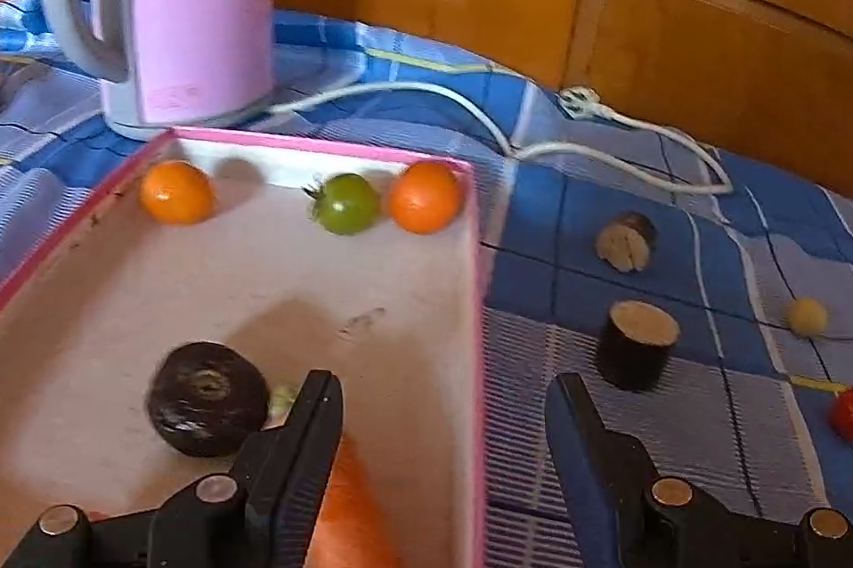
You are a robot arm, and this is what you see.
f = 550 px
> If the true camera distance of the carrot seen at [354, 566] were mistakenly recorded as the distance of the green fruit seen at [345, 204], would the recorded value for the green fruit seen at [345, 204] be too high or too low?
too low
> Suppose the image is cut in two down the middle and only the right piece is saved. Is the part of the pink tray seen at [28, 417] in the saved piece?
no
> Which side of the image, right or left, is farther from the pink tray seen at [28, 417]?
right
> In a pixel editor, which arrow, left or right, would you hold to drag a marker placed on the dark wrinkled fruit seen at [206, 401] over to the carrot seen at [354, 566]?
right
> If the photo is rotated 180 degrees, on which side of the dark wrinkled fruit seen at [206, 401] does the carrot seen at [354, 566] appear, left or right?
left
> Would the dark wrinkled fruit seen at [206, 401] take up more of the picture if it were relocated to the green fruit seen at [345, 204]'s position?
no
